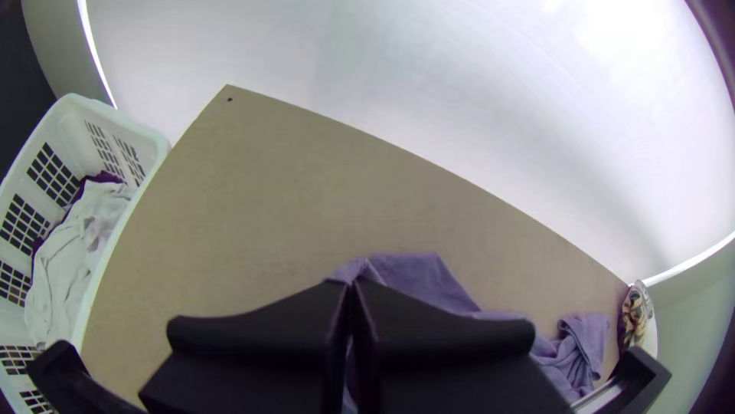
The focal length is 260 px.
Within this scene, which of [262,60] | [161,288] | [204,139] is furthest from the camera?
[262,60]

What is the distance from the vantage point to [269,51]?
288 mm

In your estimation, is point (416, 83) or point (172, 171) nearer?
point (172, 171)

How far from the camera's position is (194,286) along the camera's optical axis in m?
0.206

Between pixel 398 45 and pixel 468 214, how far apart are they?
22.2cm

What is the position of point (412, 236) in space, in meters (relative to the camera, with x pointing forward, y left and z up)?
(0.281, -0.069, -0.026)

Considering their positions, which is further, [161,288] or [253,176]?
[253,176]

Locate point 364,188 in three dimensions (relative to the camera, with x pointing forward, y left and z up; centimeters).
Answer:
(29.1, -1.7, 2.7)

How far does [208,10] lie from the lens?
232 millimetres

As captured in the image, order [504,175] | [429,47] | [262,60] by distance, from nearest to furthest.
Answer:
[429,47] < [262,60] < [504,175]

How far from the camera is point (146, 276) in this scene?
19.4 centimetres

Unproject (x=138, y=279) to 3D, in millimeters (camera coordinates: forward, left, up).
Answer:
(190, 205, -65)

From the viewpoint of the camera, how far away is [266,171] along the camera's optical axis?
0.886 ft

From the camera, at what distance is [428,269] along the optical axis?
25.0cm

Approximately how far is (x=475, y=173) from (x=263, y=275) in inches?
13.48

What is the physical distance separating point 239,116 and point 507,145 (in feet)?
1.190

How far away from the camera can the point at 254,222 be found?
0.245 m

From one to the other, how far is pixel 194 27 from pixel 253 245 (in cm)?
31.8

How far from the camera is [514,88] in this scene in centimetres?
24.4

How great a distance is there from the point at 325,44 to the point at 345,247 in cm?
23.5

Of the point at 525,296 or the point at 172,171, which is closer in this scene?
the point at 172,171

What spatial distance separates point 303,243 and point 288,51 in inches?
9.40

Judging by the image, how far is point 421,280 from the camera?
24.3 centimetres
